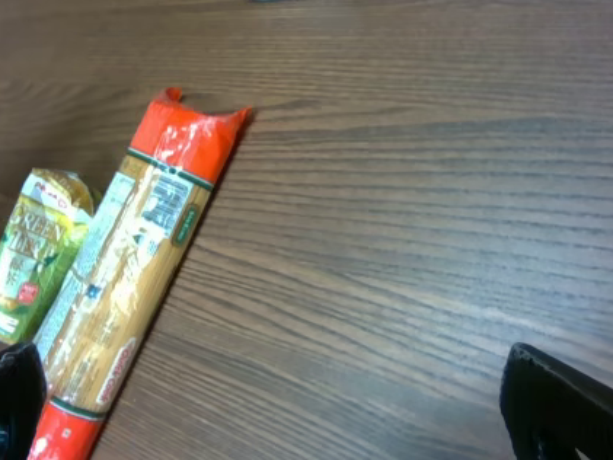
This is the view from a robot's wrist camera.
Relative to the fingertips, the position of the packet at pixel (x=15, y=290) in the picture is higher.
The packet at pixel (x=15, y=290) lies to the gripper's left.
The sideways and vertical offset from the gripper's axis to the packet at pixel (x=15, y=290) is 20 cm to the left and 14 cm down.
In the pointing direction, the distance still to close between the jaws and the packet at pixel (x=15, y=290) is 22 cm.
